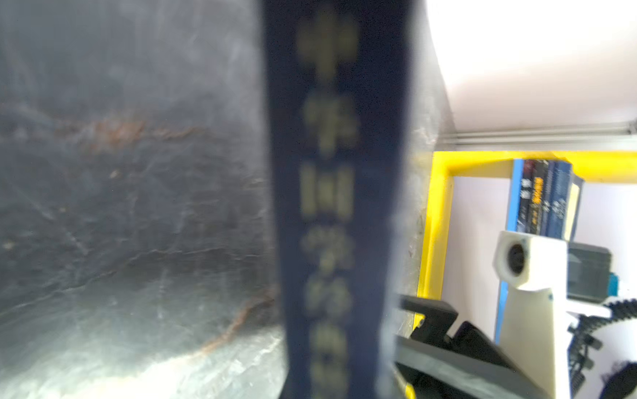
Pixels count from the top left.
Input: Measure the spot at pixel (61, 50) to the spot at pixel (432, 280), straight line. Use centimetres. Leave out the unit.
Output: 59.4
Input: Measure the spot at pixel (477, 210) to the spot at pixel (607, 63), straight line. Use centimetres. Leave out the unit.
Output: 34.7
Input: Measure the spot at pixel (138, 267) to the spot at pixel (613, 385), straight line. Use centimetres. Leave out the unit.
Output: 80.4
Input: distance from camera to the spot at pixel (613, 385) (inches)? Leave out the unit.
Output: 18.2
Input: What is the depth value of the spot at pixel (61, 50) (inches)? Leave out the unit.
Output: 3.4
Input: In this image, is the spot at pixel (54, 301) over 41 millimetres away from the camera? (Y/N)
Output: Y
